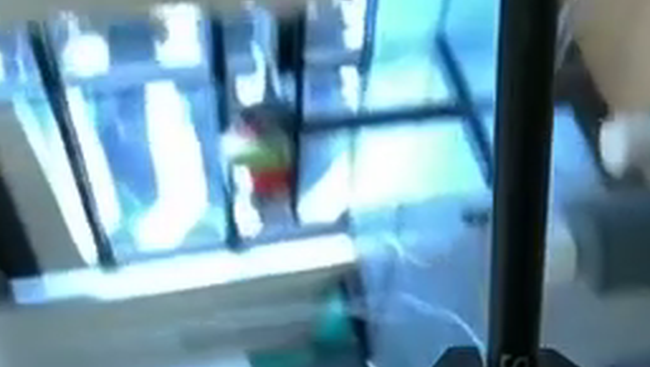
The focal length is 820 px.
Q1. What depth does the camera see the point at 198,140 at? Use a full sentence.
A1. The distance from the camera to the point at 198,140 comes out to 4.3 m.

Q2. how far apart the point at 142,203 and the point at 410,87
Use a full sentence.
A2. The vector from the point at 142,203 to the point at 410,87 has a length of 1.6 m.

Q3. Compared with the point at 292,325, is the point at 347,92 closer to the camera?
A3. yes

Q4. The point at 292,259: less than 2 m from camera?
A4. no

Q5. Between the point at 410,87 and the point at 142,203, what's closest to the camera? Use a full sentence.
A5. When the point at 410,87 and the point at 142,203 are compared by distance to the camera, the closer is the point at 410,87.

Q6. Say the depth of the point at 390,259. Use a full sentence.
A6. Measured from the camera, the point at 390,259 is 4.5 m away.

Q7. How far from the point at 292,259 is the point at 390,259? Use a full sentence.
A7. The straight-line distance between the point at 390,259 and the point at 292,259 is 0.6 m.

